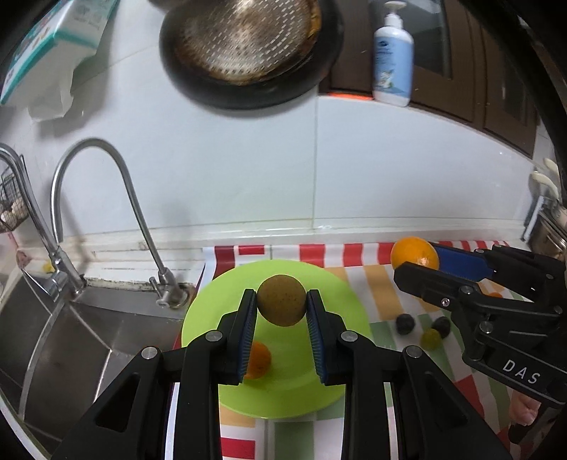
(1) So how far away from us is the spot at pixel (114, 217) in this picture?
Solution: Around 32.0 centimeters
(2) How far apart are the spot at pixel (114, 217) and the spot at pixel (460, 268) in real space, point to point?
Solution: Around 48.7 centimeters
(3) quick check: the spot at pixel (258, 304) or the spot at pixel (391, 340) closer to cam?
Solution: The spot at pixel (258, 304)
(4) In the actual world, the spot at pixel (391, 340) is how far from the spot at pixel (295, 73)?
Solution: Around 33.2 centimeters
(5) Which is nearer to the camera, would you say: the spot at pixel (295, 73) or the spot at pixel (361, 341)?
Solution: The spot at pixel (361, 341)
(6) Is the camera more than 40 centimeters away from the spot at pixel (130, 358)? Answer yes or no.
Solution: No
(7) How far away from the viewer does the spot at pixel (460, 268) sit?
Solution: Around 10.9 centimeters
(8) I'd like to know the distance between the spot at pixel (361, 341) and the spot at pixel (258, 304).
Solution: Around 6.1 centimeters
